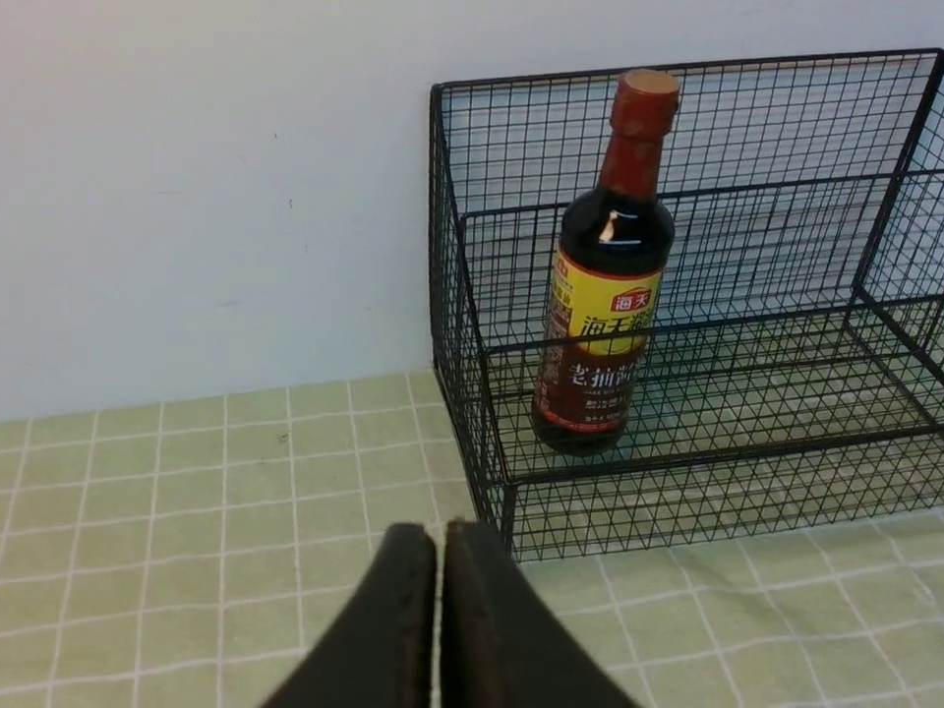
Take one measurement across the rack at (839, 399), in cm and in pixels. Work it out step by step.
Actual size ≈ 32.0 cm
Edges: (724, 62), (754, 532)
Apparent size = sqrt((754 - 724)^2 + (532 - 62)^2) = 471 px
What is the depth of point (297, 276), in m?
0.642
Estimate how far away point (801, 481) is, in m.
0.625
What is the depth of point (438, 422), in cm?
66.9
